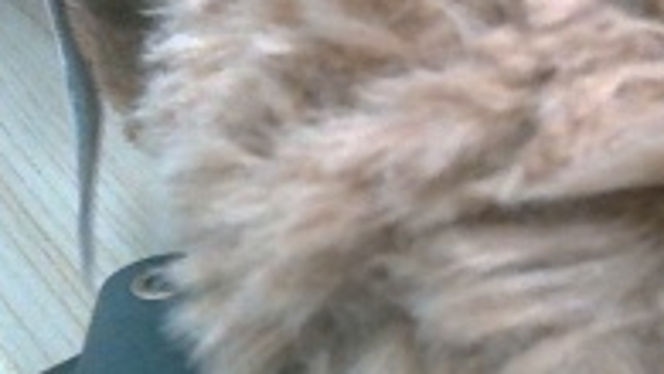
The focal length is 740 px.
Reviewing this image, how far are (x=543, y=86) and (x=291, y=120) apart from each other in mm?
23

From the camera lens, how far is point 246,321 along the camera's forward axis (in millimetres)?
67

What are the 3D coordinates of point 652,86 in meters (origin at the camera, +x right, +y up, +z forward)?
(0.029, 0.009, 0.063)

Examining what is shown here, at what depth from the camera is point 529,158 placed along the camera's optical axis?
62 millimetres

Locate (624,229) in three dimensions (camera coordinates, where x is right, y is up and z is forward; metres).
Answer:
(0.025, -0.004, 0.062)

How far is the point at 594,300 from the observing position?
0.199ft

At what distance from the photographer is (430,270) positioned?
0.06 meters

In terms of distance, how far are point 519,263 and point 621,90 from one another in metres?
0.02

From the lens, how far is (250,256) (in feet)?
0.22

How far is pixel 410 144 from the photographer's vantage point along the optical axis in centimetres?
6.5

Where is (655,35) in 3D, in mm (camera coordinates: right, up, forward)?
(30, 14, 64)

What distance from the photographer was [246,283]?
0.07m

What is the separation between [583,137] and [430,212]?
1.5 centimetres

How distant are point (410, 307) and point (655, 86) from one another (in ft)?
0.10

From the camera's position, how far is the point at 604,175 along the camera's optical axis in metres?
0.06

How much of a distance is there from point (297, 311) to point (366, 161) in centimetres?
1.4

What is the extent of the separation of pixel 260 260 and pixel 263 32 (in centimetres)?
2.1

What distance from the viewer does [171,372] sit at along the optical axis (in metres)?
0.07
